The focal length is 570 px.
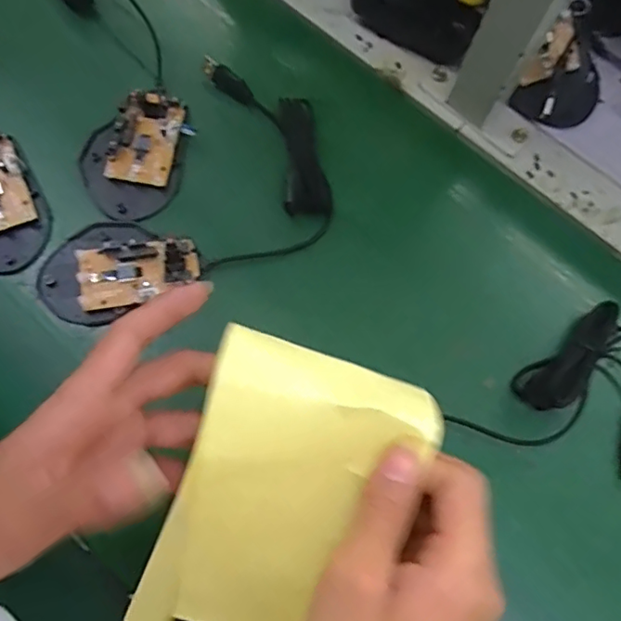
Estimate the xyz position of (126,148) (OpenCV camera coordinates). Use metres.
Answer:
(-0.135, -0.119, 0.414)

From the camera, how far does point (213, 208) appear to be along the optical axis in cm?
40.8

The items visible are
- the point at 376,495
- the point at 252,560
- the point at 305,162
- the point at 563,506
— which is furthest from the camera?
the point at 305,162

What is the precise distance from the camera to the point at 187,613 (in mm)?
288

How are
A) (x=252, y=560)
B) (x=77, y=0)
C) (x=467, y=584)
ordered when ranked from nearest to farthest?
(x=467, y=584) < (x=252, y=560) < (x=77, y=0)

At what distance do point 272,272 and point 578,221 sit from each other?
24.1 centimetres

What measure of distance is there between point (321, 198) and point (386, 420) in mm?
217

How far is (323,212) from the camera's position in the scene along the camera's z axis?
418 millimetres

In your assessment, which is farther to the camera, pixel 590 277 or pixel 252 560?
pixel 590 277

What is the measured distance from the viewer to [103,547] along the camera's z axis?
33.4cm

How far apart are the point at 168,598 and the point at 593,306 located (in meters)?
0.34

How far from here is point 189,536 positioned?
27.3cm

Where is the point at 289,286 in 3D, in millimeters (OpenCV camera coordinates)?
(-16, -17, 409)

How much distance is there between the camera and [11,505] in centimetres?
20.8

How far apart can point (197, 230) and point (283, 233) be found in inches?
2.43

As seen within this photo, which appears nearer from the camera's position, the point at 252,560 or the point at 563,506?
the point at 252,560

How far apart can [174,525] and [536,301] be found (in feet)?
0.96

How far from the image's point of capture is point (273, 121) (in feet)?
1.43

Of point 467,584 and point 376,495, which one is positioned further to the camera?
point 376,495

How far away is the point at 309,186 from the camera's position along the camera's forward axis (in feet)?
1.37

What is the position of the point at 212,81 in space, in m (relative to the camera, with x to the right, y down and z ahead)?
(-0.078, -0.181, 0.446)

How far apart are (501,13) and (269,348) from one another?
275 mm

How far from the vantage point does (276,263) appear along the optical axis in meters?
0.41
